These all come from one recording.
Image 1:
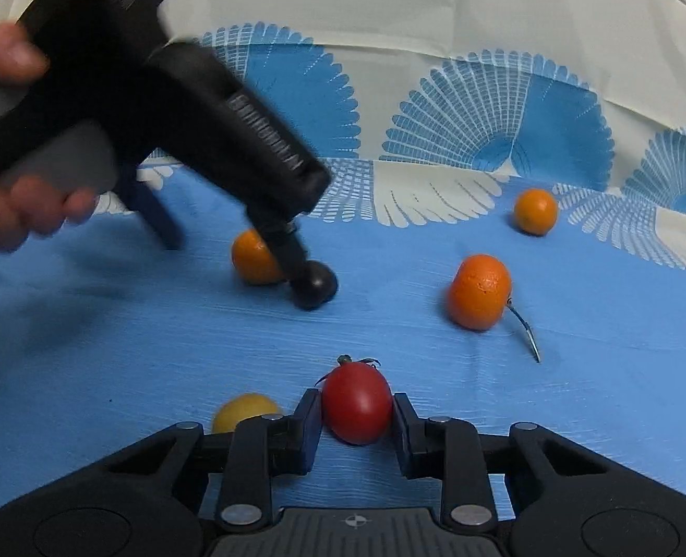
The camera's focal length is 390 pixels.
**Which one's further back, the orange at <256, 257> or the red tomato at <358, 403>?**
The orange.

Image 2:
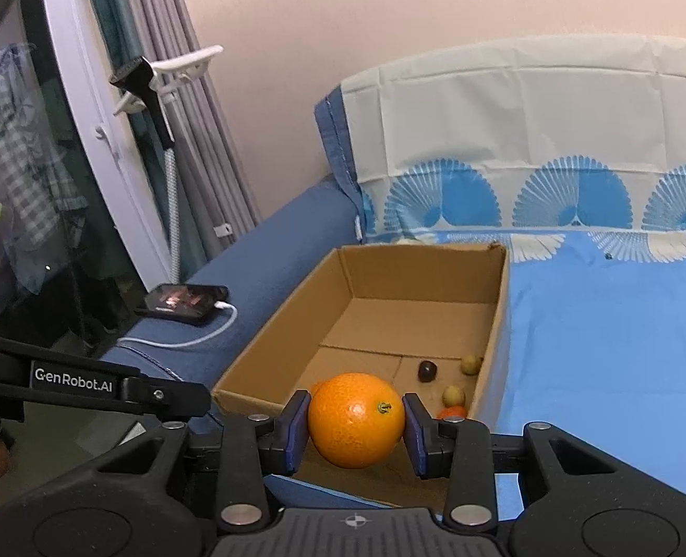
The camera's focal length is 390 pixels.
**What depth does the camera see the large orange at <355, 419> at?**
113 millimetres.

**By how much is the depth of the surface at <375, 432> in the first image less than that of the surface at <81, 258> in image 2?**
1424 millimetres.

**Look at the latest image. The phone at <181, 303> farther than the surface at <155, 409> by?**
356 millimetres.

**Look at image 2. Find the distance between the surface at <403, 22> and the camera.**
827 millimetres.

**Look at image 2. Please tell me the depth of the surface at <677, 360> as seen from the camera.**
370 millimetres.

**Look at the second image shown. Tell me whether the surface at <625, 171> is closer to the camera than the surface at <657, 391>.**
No.

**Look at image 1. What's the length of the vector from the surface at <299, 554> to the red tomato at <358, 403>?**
75 millimetres.

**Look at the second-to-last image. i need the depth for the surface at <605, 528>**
42 millimetres.

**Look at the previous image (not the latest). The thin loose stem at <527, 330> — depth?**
184 millimetres.

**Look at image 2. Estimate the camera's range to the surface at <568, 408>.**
388 millimetres.

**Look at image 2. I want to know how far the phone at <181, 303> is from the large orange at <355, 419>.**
473 millimetres.

